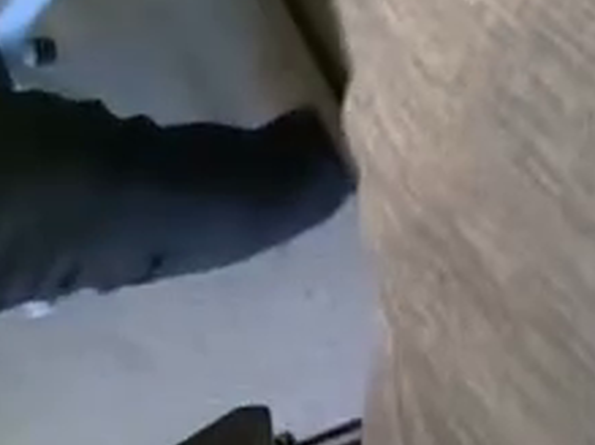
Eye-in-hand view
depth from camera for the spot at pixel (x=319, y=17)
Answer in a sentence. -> It's about 25.1 centimeters away.
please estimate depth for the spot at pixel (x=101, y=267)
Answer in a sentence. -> It's about 67.9 centimeters away.
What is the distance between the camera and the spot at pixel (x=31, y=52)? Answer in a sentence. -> That's 123.7 centimeters.
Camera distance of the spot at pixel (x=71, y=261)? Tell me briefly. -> Close to 64.8 centimeters.
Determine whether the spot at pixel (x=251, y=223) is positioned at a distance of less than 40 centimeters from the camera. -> no
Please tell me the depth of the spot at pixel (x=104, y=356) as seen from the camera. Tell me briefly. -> Approximately 127.4 centimeters.
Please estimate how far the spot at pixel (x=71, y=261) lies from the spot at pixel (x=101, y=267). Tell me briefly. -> Close to 3.4 centimeters.
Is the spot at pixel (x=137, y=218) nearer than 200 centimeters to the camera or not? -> yes
